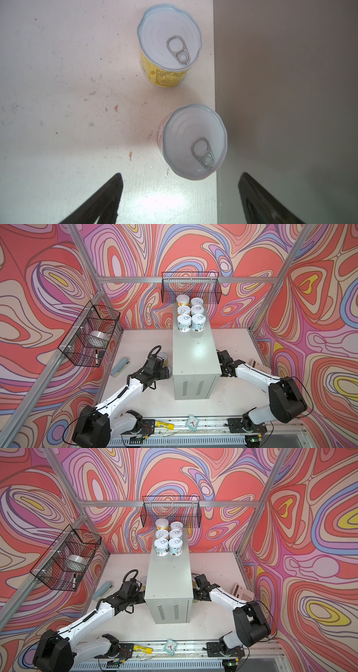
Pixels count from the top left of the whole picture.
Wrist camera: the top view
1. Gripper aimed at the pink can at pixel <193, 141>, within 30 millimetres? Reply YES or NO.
YES.
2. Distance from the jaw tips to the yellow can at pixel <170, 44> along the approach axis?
Roughly 95 millimetres.
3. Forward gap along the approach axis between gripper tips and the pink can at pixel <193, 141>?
Roughly 44 millimetres.
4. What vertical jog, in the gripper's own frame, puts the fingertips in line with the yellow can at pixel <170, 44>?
Up: 86 millimetres.
